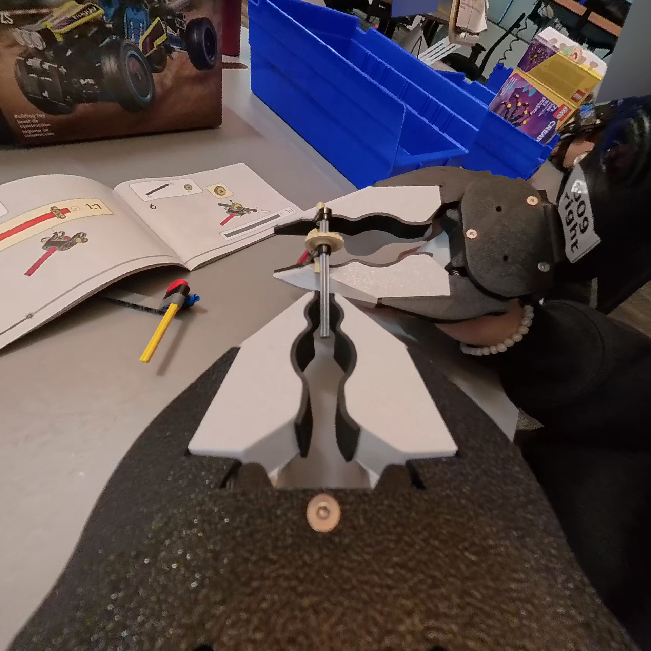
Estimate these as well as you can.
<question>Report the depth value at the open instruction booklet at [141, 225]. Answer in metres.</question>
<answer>0.207 metres</answer>
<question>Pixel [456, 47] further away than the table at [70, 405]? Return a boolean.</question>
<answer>True</answer>
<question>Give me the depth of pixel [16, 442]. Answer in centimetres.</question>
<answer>12.9 centimetres</answer>
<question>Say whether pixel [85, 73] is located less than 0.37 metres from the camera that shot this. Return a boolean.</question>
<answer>True</answer>
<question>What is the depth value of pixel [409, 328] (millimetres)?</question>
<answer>249 millimetres</answer>
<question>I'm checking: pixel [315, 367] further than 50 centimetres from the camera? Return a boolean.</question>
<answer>False</answer>
